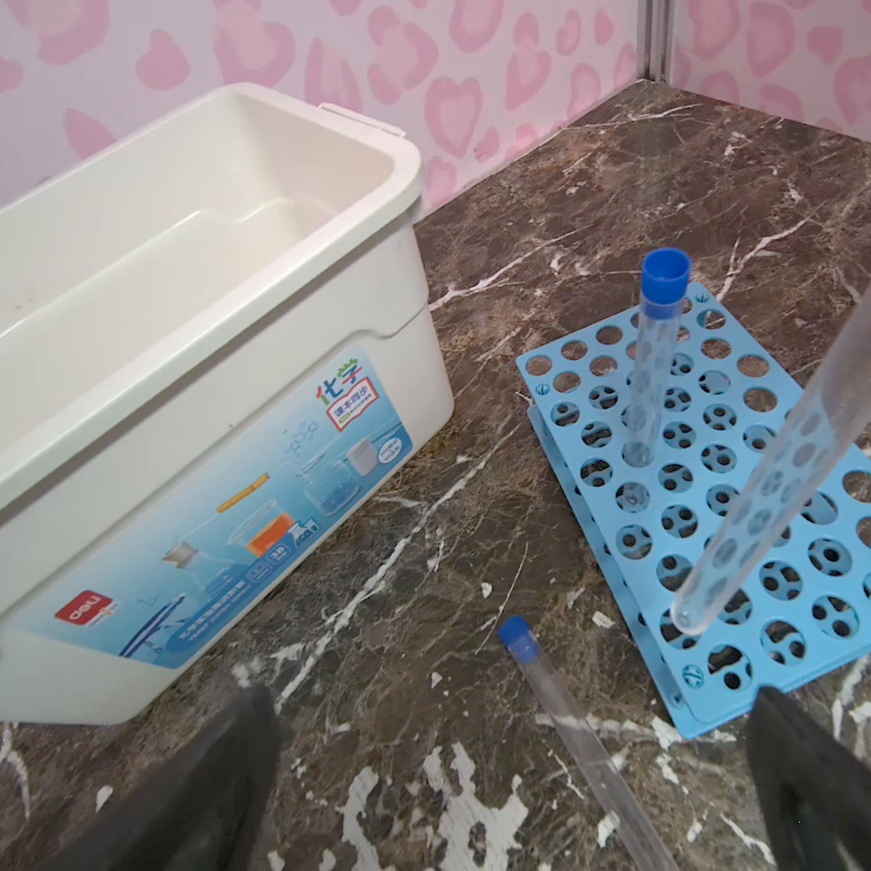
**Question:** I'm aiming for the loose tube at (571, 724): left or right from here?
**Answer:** Pretty sure it's right.

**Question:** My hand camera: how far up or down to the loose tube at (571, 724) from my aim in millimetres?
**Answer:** Shift 140 mm down to line up.

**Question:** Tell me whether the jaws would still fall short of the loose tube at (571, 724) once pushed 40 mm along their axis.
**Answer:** Yep.

